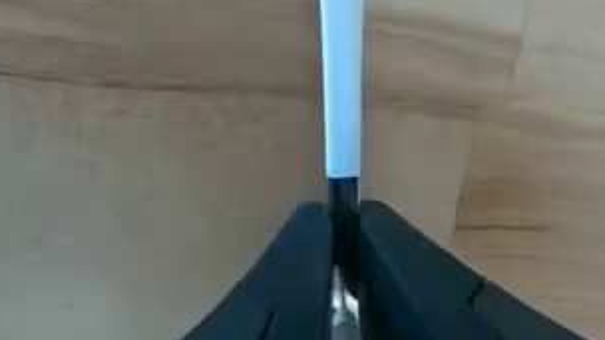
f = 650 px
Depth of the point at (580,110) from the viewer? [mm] Somewhere near 112 millimetres.
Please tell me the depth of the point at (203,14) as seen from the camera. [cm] The depth is 10.1 centimetres.
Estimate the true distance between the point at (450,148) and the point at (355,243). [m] Approximately 0.025 metres.
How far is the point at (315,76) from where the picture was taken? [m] It's roughly 0.105 metres from the lens.
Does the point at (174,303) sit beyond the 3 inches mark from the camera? yes
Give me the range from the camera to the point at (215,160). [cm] It's 10.7 centimetres away.
